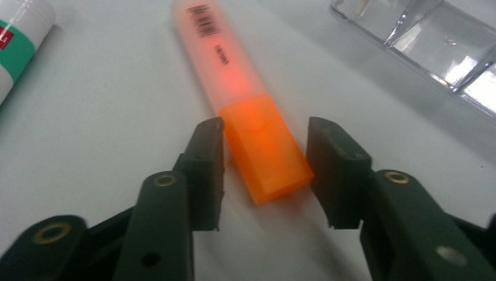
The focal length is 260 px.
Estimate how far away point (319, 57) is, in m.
0.135
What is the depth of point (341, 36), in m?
0.142
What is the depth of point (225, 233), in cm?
9.6
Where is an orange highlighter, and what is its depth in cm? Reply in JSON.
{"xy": [270, 160], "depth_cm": 8.8}
